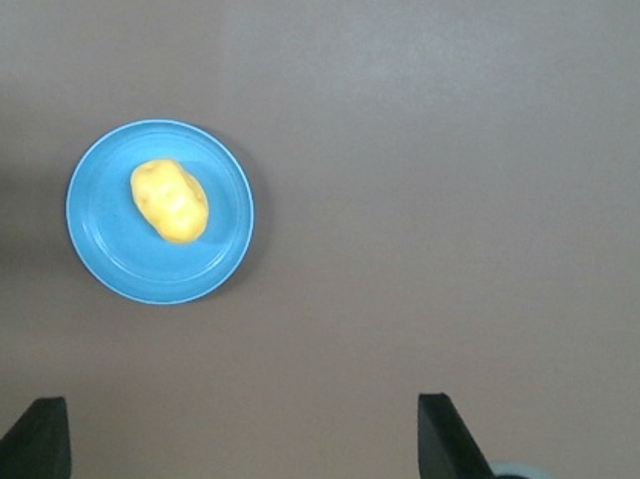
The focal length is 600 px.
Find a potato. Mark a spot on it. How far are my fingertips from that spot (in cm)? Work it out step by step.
Where the fingertips would meet: at (243, 406), depth ≈ 16.4 cm
Potato: at (171, 201), depth ≈ 59.4 cm
Forward = object depth − fingertip depth = 59.4 − 16.4 = 43.0 cm
Right of the fingertips ≈ -10.1 cm
Down from the fingertips ≈ -4.8 cm
Straight-line distance = √(forward² + right² + down²) = √(43.0² + (-10.1)² + (-4.8)²) = 44.4 cm
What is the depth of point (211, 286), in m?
0.635
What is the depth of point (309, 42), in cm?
61.9
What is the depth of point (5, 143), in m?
0.637
